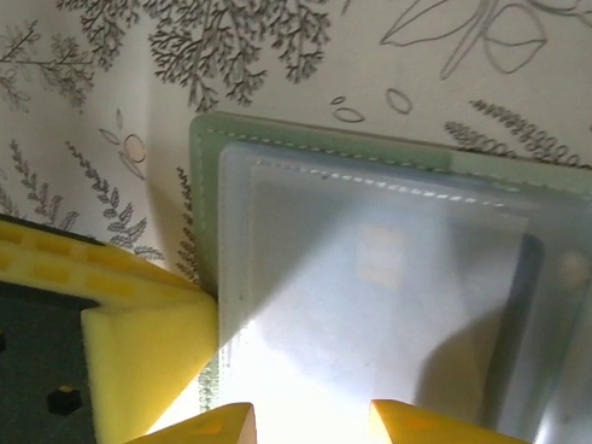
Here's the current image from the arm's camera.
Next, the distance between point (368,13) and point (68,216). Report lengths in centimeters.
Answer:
11.2
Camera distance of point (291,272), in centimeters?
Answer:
10.0
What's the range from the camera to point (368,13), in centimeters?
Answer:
8.4
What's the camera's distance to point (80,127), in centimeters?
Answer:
13.4
